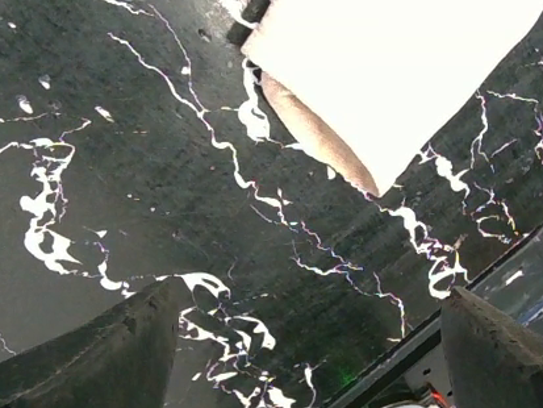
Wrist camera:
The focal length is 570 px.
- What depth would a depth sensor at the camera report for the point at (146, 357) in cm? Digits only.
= 12.3
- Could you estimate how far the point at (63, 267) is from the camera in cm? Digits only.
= 26.5
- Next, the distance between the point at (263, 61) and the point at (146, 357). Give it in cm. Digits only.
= 13.5
